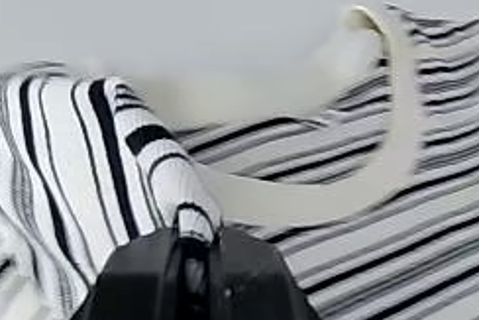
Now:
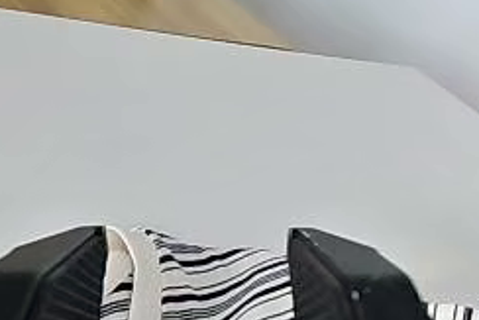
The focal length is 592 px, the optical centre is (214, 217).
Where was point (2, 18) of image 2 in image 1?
out of view
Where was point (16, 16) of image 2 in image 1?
out of view
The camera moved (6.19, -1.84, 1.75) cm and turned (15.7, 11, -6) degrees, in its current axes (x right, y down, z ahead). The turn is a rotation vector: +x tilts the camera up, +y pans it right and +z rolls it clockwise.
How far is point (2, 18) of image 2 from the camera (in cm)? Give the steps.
In image 1: out of view, so can't triangulate
Depth by eye ≈ 41.7 cm
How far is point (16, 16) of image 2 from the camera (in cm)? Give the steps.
In image 1: out of view, so can't triangulate
Depth by eye ≈ 43.0 cm
